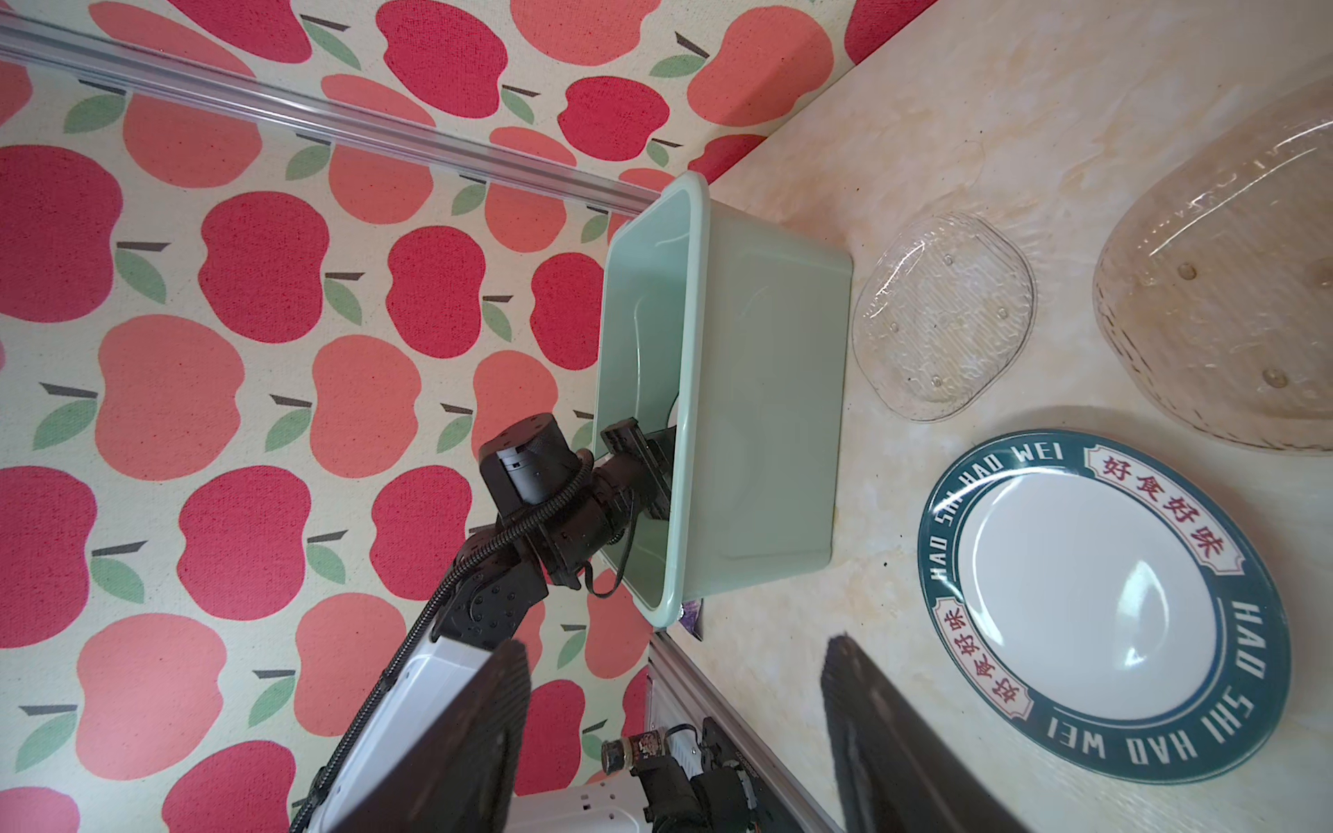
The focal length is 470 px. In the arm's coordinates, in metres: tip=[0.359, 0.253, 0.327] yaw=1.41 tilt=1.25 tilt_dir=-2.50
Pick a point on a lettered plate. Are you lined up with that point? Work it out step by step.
Lettered plate: pixel (1104, 605)
Going straight down, the gripper lands at: (1254, 576)
Gap right in the picture ≈ -0.063 m
Gap up in the picture ≈ -0.020 m
Picture right, in the arm's axes = (cos(yaw), sin(yaw)) = (cos(1.41), sin(1.41)) = (0.160, 0.987)
Picture up, in the arm's axes = (-sin(yaw), cos(yaw)) = (-0.987, 0.160)
Move = gap right × picture right + gap up × picture up = -0.063 × (0.160, 0.987) + (-0.020) × (-0.987, 0.160) = (0.010, -0.065) m
New position = tip + move = (0.359, 0.253) + (0.010, -0.065) = (0.369, 0.188) m
Distance to move = √(0.010² + (-0.065)²) = 0.066 m
Lined up (within 0.02 m)? 0.066 ≥ 0.02, so no
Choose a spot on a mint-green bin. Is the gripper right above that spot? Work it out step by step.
Mint-green bin: pixel (729, 296)
Going straight down, the gripper lands at: (1254, 576)
Gap right in the picture ≈ -0.206 m
Gap up in the picture ≈ 0.197 m
Picture right, in the arm's axes = (cos(yaw), sin(yaw)) = (cos(1.41), sin(1.41)) = (0.160, 0.987)
Picture up, in the arm's axes = (-sin(yaw), cos(yaw)) = (-0.987, 0.160)
Move = gap right × picture right + gap up × picture up = -0.206 × (0.160, 0.987) + 0.197 × (-0.987, 0.160) = (-0.227, -0.172) m
New position = tip + move = (0.359, 0.253) + (-0.227, -0.172) = (0.132, 0.081) m
Distance to move = √((-0.227)² + (-0.172)²) = 0.285 m
Lined up (within 0.02 m)? 0.285 ≥ 0.02, so no
